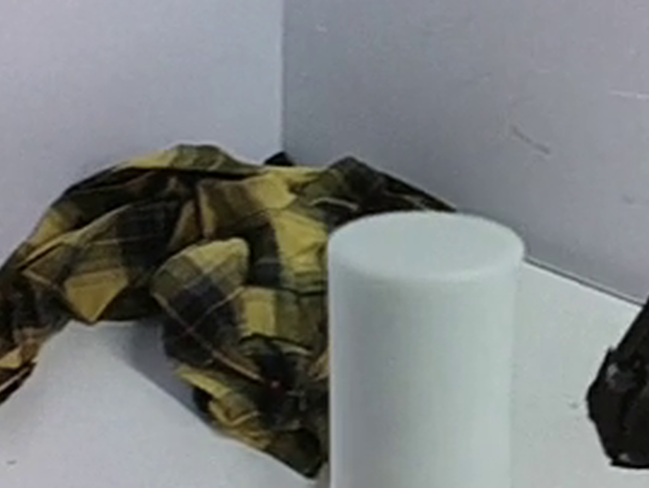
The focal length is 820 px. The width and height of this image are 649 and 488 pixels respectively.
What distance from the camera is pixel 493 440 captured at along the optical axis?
7.2 cm

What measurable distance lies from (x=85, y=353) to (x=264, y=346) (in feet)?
0.536

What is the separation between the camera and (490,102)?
2.515ft

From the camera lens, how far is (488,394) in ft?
0.226

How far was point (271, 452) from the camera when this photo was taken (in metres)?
0.587

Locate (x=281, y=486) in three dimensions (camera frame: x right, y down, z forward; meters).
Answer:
(-0.033, 0.170, 0.563)

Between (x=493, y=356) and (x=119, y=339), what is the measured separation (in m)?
0.650

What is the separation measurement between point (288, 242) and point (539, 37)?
293 millimetres

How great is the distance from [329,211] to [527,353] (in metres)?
0.207

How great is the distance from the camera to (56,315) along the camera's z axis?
0.676 meters

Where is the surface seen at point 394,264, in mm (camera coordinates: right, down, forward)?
(6, 2, 66)

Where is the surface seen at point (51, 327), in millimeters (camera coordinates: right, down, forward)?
(-234, 73, 680)

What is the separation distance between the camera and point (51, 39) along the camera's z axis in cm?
65.2

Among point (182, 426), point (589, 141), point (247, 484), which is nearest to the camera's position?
point (247, 484)

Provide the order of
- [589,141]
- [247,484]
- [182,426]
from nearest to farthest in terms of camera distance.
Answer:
[247,484] → [182,426] → [589,141]

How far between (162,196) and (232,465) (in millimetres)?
239

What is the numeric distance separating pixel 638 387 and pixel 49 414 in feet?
1.862

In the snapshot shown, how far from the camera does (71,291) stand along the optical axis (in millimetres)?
678

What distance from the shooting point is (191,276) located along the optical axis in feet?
1.957

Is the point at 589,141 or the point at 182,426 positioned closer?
the point at 182,426

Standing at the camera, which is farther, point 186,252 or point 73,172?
point 73,172

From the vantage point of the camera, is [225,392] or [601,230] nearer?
[225,392]

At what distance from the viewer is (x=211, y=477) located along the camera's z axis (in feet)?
1.867
